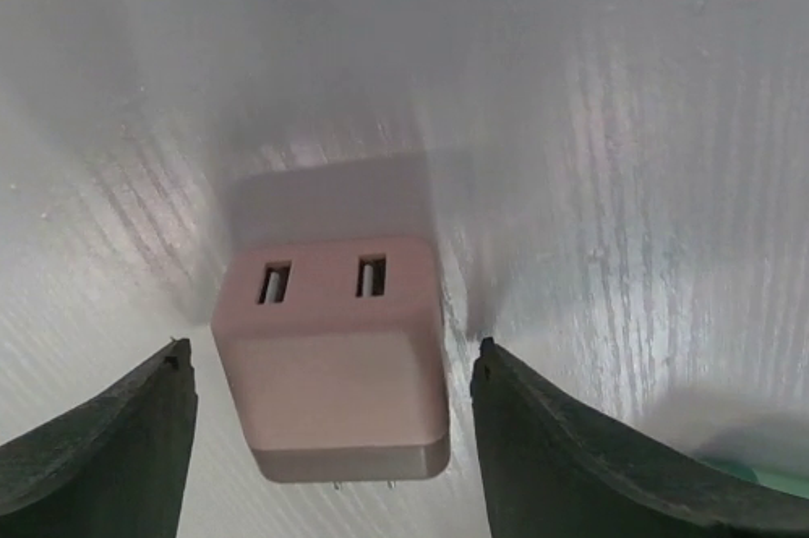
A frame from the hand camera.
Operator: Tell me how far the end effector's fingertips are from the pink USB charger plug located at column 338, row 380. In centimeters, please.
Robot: ~2.3cm
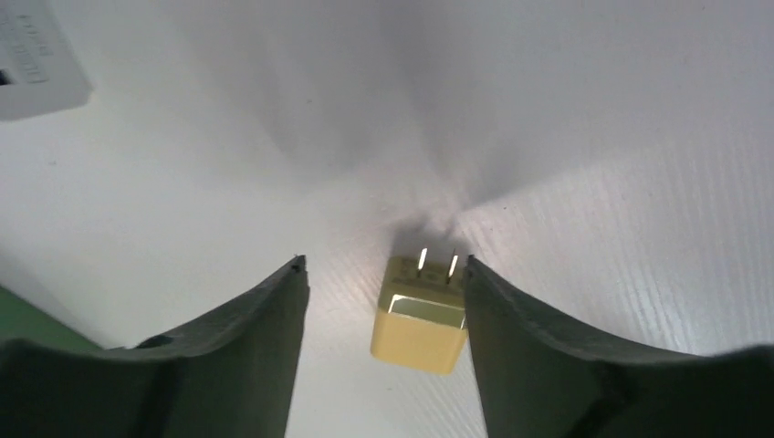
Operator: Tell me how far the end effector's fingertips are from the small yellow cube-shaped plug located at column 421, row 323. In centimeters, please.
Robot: ~3.7cm
